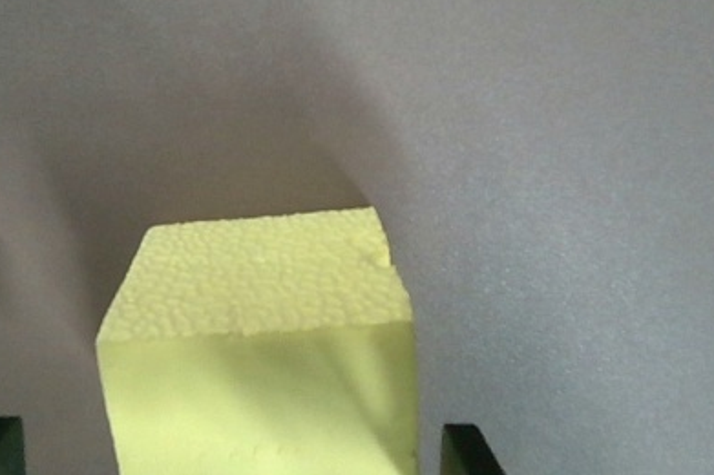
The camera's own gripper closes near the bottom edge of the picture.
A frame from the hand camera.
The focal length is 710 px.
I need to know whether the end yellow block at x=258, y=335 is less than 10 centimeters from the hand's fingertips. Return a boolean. True
